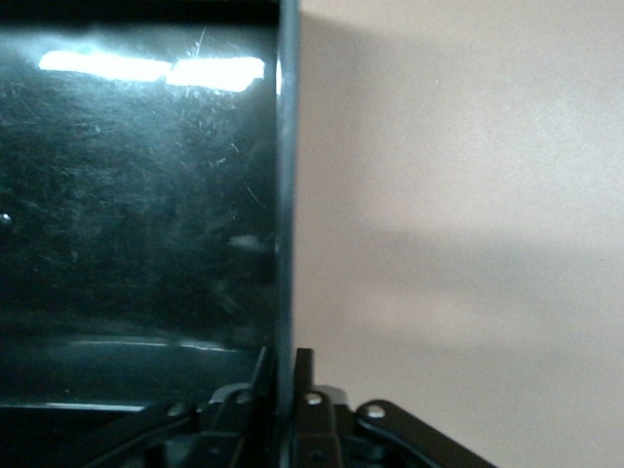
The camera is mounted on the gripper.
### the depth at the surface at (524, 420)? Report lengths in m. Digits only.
0.212

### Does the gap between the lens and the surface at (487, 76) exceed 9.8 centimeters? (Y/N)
Y

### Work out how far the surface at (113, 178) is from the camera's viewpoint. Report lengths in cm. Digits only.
18.2

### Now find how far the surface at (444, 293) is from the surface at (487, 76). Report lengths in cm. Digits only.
11.0

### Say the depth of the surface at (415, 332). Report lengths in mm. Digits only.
203

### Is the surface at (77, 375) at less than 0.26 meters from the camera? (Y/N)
Y

